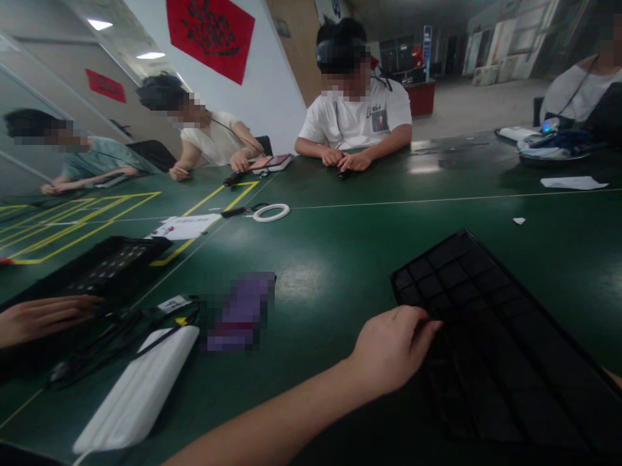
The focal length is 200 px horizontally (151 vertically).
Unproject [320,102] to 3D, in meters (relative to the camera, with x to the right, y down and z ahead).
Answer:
(0.051, -0.813, 0.955)

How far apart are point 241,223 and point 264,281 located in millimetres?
303

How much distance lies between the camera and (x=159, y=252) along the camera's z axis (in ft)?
2.03

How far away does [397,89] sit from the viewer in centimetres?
78.7

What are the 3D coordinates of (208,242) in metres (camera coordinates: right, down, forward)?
(-0.273, 0.034, 0.647)

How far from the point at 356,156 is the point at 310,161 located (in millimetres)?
340

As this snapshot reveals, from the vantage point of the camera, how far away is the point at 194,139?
1.47 meters

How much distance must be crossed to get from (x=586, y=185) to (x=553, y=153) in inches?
5.69

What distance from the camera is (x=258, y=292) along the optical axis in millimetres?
434

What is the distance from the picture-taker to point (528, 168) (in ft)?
1.47

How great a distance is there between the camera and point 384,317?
0.21m

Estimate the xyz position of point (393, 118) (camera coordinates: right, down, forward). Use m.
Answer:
(0.367, -0.677, 0.830)

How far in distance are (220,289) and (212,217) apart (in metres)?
0.40

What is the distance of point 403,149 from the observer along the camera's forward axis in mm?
799

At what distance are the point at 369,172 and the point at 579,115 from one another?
43.33 inches

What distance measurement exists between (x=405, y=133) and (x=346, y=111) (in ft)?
1.07

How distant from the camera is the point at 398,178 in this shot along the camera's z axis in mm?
620

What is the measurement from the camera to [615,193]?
0.988 ft
